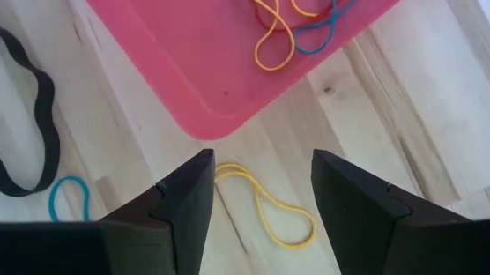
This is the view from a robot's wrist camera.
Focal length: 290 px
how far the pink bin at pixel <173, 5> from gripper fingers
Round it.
About 0.16m.
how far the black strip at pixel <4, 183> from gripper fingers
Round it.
About 0.22m.
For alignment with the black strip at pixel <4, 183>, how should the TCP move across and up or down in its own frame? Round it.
Left: 0.19m, down: 0.07m.
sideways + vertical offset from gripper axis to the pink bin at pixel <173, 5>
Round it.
Left: 0.06m, up: 0.06m.
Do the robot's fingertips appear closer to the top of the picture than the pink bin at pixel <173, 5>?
No.
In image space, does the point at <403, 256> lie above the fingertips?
No.
